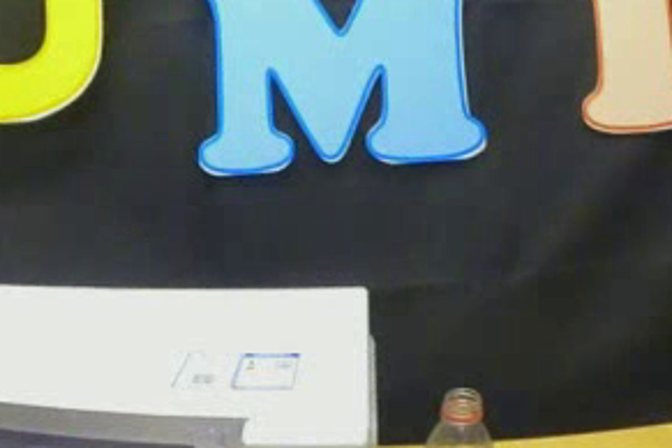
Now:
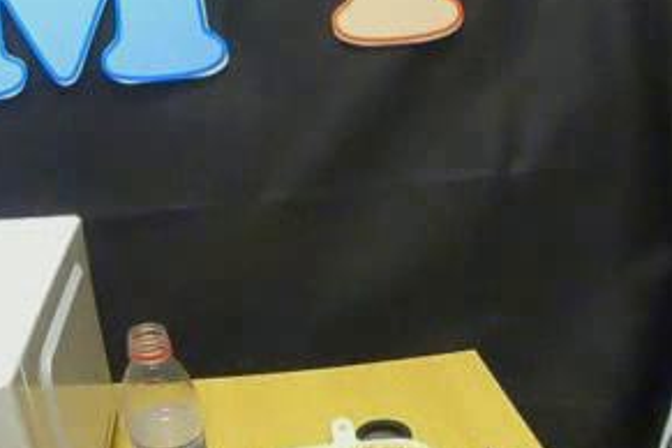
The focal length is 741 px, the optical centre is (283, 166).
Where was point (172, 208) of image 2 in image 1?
[429, 283]
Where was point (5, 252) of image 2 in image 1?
[304, 320]
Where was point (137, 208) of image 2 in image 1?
[397, 282]
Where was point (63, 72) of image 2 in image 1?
[330, 150]
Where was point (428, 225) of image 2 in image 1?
[665, 302]
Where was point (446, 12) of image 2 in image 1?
out of view
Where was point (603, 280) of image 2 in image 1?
out of view
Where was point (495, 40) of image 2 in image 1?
out of view
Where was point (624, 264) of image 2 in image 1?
out of view
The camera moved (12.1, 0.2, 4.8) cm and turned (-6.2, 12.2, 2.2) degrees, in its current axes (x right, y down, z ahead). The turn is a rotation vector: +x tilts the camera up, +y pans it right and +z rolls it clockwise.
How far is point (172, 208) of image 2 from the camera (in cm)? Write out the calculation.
Same point in image 1: (429, 283)
Lens distortion: too large to triangulate
Estimated depth ≈ 84.8 cm
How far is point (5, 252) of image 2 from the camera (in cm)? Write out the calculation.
Same point in image 1: (304, 320)
Lens distortion: too large to triangulate
Estimated depth ≈ 58.2 cm
